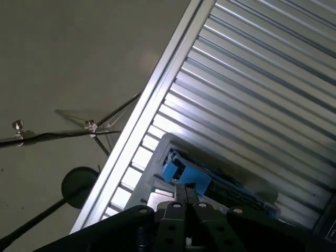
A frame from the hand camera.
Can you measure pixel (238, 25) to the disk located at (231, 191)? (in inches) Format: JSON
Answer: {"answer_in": 11.3}
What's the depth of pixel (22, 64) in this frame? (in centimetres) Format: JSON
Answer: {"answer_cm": 115.7}
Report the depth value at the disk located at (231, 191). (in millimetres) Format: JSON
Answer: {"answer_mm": 199}
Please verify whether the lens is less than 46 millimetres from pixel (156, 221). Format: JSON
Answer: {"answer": false}
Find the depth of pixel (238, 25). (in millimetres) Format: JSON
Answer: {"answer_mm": 351}
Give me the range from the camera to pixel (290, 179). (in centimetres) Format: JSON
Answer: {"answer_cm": 35.3}
